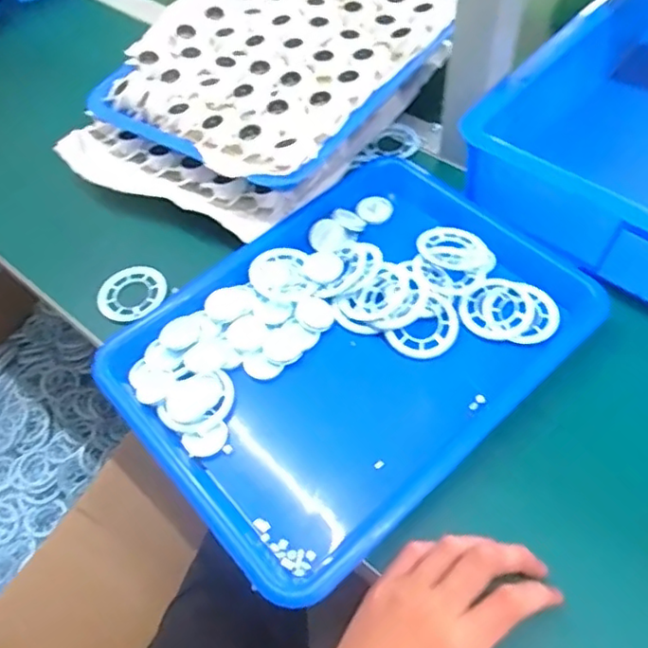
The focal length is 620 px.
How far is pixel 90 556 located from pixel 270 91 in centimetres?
56.8

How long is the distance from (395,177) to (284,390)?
9.20 inches

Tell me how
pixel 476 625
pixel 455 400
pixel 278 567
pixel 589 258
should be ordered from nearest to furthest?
pixel 476 625 < pixel 278 567 < pixel 455 400 < pixel 589 258

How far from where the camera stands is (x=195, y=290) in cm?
50.8

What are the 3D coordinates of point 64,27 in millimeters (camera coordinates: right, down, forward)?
(-372, -425, 883)

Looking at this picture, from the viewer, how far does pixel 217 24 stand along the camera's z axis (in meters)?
0.644

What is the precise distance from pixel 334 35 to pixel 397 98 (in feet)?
0.286

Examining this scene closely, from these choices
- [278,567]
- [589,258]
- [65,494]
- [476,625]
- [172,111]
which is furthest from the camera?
[65,494]

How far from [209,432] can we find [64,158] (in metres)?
0.331

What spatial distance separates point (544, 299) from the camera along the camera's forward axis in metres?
0.500

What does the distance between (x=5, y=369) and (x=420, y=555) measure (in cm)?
86.7

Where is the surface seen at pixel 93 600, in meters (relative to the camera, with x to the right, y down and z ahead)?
(-0.270, 0.324, 0.733)

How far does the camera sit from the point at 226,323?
501 millimetres

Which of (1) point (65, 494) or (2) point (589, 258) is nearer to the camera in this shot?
(2) point (589, 258)

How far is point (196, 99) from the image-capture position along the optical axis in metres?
0.569

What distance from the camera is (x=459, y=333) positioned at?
19.05 inches

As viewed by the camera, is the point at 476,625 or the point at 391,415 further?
the point at 391,415

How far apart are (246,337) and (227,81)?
25.9 centimetres

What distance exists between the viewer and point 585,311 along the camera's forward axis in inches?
18.46

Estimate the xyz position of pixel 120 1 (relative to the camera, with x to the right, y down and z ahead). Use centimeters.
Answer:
(-31.5, -50.1, 95.4)

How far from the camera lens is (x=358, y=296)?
1.646ft

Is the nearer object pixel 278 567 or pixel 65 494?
pixel 278 567

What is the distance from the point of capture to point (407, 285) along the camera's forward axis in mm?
497
